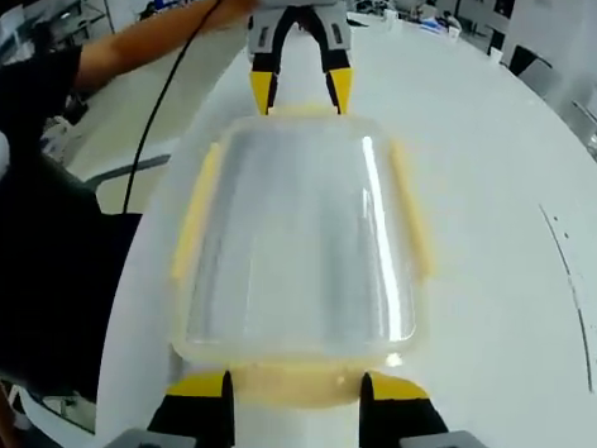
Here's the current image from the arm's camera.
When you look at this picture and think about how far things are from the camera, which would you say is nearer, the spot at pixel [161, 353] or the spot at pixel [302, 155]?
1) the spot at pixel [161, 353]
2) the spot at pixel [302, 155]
1)
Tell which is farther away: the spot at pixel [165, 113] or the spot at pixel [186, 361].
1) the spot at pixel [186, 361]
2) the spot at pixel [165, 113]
2)
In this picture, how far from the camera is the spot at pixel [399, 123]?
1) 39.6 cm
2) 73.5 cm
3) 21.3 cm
1)
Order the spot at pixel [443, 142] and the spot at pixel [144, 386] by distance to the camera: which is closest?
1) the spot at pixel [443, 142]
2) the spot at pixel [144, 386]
2)
